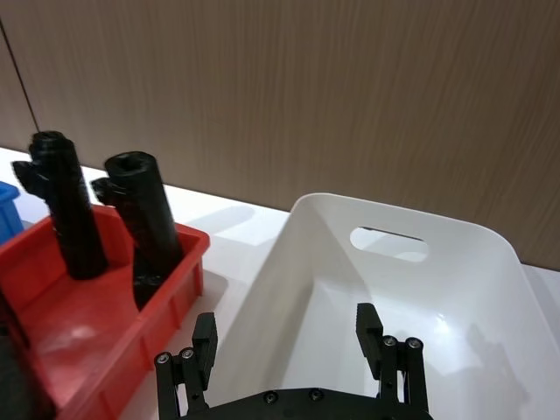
| farthest of the spot at pixel <235, 302> and the spot at pixel <134, 102> | spot at pixel <134, 102> |
| distance camera to the spot at pixel <246, 87> (mm) | 451 |
| nearer to lens (the spot at pixel <306, 143> / the spot at pixel <18, 108>) | spot at pixel <306, 143> |
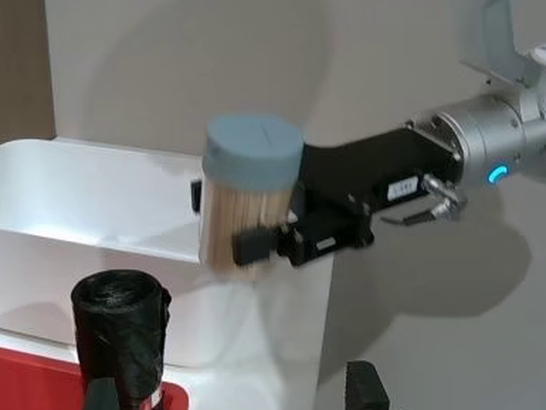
| farthest of the spot at pixel <271, 13> and the spot at pixel <407, 312> | spot at pixel <407, 312> |
| distance camera to the spot at pixel <341, 67> (mm) | 823 |
| nearer to lens (the spot at pixel <524, 363> / the spot at pixel <185, 237>) | spot at pixel <185, 237> |
